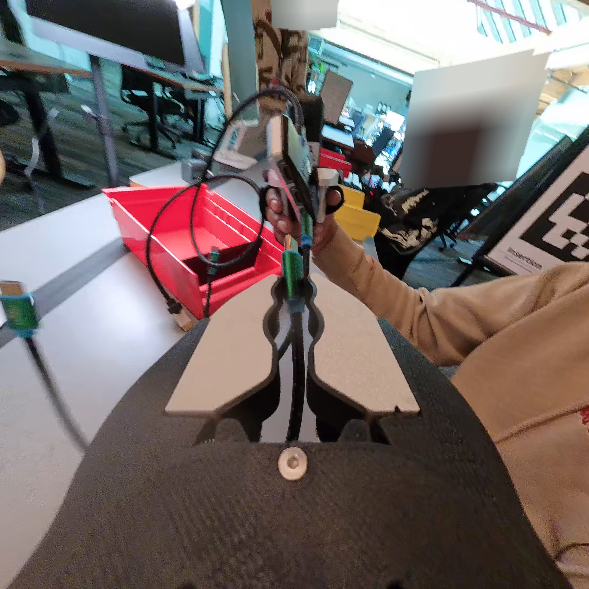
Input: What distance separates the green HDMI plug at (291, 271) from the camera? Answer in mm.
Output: The image puts the green HDMI plug at (291, 271) at a depth of 134 mm.
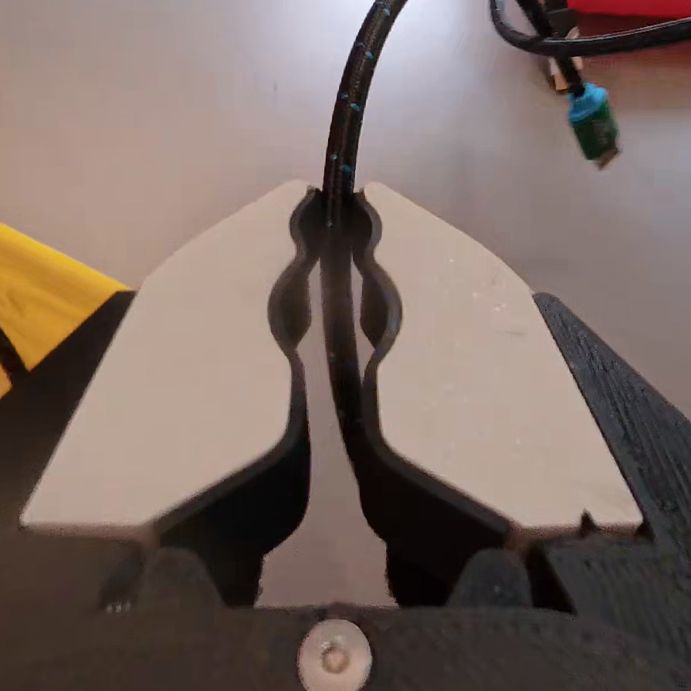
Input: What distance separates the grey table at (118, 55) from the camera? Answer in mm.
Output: The image puts the grey table at (118, 55) at a depth of 286 mm.
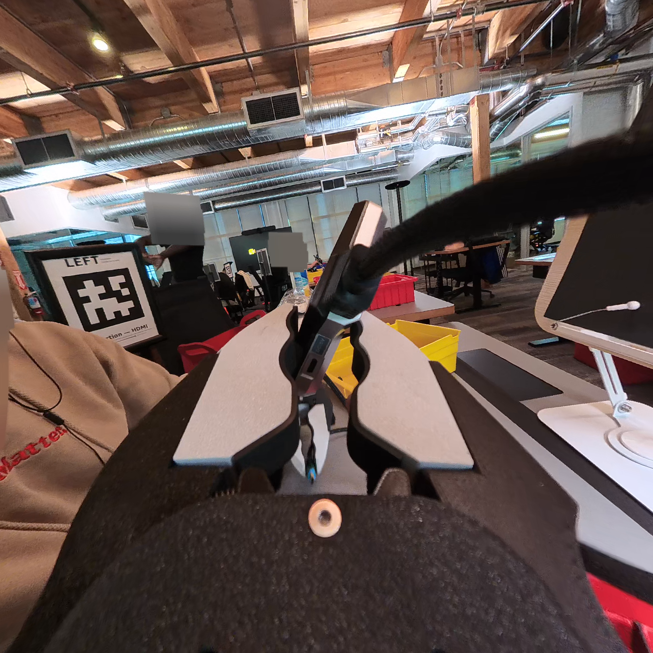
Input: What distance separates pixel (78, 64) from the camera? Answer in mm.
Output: The image puts pixel (78, 64) at a depth of 2930 mm.
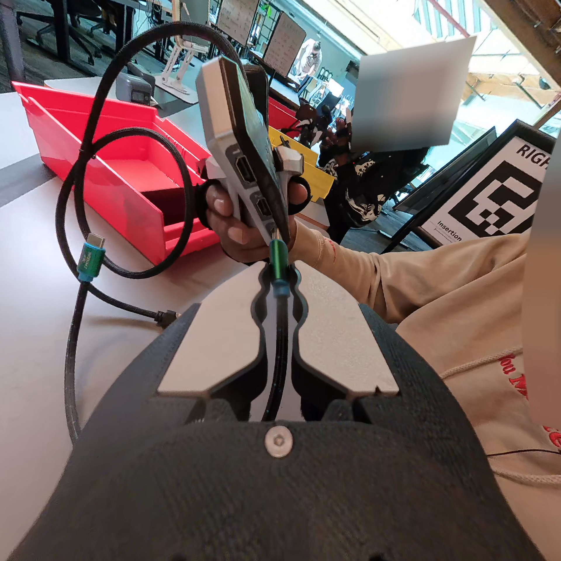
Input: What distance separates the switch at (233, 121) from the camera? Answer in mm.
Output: The image puts the switch at (233, 121) at a depth of 100 mm.
